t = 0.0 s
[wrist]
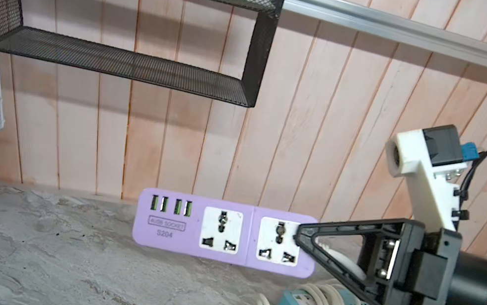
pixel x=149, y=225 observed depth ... 0.269 metres
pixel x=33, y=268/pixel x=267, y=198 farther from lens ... pixel x=267, y=198
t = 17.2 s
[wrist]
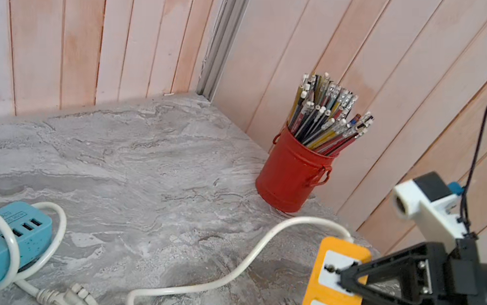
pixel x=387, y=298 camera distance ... 0.303 metres
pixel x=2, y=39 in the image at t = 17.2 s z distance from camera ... 0.424 metres
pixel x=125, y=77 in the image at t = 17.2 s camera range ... 0.615 metres
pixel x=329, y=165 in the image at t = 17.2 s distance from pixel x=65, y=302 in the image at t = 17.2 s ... 0.399 metres
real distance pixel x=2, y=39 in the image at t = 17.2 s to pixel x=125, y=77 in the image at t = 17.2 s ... 0.214 metres
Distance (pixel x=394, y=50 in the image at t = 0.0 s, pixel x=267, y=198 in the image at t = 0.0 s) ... 0.322 metres
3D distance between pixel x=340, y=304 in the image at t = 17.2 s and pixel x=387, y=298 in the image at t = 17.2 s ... 0.041 metres
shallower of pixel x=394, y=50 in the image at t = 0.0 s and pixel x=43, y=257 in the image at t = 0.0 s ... pixel x=43, y=257 in the image at t = 0.0 s
